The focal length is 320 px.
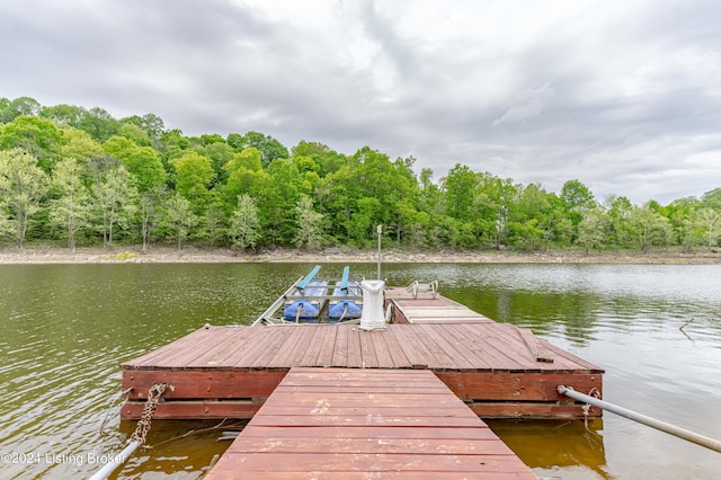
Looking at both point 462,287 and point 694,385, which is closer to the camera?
point 694,385

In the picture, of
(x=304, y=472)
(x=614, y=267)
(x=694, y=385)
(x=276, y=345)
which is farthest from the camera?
(x=614, y=267)

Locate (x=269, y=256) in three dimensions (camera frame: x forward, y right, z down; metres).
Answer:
(43.44, -12.31, 2.22)

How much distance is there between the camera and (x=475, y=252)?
53.8 meters

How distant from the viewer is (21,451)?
4051 millimetres

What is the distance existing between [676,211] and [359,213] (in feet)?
207

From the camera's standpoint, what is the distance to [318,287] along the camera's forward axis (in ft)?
46.5

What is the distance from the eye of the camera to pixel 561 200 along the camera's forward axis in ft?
231

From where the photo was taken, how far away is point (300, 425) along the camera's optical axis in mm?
2898

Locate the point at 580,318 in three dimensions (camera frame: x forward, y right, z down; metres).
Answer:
(12.73, 8.76, 3.11)

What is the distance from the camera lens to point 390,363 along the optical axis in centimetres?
461

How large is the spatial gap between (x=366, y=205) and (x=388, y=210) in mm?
4581

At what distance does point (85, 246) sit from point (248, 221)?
19.0 m

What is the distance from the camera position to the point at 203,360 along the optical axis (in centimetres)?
464

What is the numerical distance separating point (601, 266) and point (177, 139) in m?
78.4

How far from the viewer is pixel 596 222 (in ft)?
187

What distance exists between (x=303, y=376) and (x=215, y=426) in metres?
1.62

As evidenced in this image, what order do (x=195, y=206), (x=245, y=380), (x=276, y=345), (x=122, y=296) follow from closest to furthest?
(x=245, y=380) → (x=276, y=345) → (x=122, y=296) → (x=195, y=206)

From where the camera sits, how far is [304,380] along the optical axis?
3.98 metres

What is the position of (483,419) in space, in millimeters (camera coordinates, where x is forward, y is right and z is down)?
(4586, 1768, 2576)

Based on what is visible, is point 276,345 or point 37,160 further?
point 37,160

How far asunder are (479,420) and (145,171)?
56.1 m

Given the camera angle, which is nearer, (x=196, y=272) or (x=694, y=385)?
(x=694, y=385)
